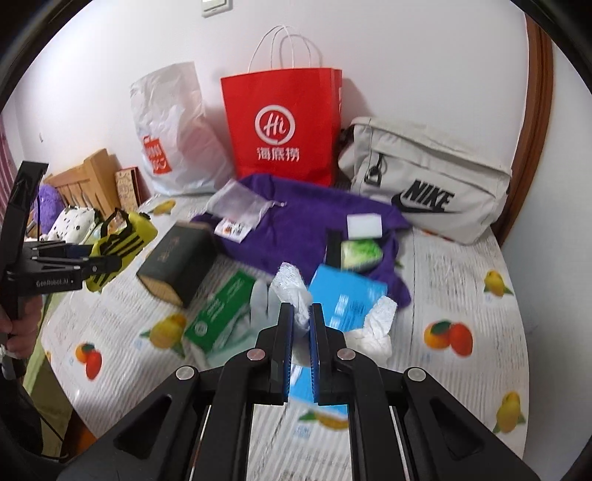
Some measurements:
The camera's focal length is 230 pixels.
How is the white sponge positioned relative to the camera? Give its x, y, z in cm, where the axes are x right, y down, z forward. [9.3, -3.7, 32.0]
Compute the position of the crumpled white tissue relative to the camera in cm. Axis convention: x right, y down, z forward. [-0.5, 2.2, 13.2]
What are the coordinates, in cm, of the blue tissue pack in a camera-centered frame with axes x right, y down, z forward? [4.6, 5.1, 23.2]
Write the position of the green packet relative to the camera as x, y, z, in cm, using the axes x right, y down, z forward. [-10.5, 8.1, 27.0]
